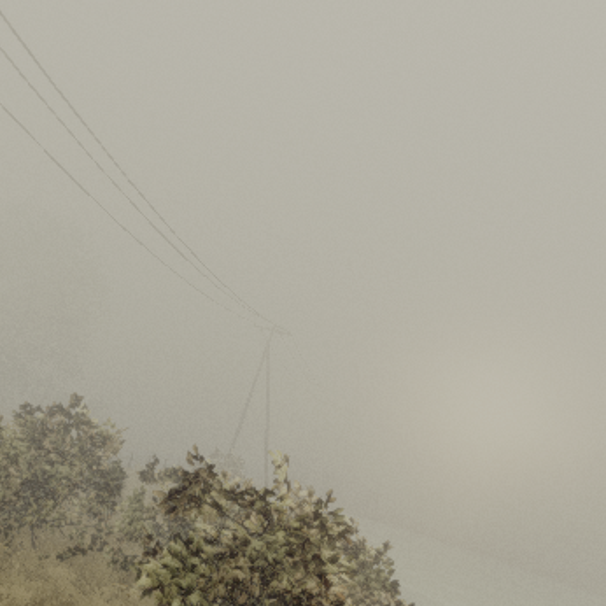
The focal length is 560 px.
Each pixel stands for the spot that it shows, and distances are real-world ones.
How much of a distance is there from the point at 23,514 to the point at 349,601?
8.67m

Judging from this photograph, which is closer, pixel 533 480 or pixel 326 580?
pixel 326 580

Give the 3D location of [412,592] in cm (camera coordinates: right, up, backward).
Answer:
(458, -1278, -2459)

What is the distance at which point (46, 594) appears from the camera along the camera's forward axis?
9.05m

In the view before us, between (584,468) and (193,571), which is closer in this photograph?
(193,571)

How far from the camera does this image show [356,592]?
405 inches

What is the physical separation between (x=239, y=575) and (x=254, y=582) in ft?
2.78

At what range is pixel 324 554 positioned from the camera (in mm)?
7576

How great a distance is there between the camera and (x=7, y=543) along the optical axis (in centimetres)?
1075

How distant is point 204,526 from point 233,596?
1273 mm

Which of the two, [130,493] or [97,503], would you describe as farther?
[130,493]

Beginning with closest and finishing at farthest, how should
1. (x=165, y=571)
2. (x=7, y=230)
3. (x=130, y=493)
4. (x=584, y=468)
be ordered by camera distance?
(x=165, y=571)
(x=130, y=493)
(x=7, y=230)
(x=584, y=468)

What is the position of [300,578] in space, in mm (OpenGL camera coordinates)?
(-74, -3674, -7204)

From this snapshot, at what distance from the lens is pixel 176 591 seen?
20.9ft

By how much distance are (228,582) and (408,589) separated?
69.5 ft

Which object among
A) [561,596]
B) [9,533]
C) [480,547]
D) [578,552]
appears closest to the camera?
[9,533]
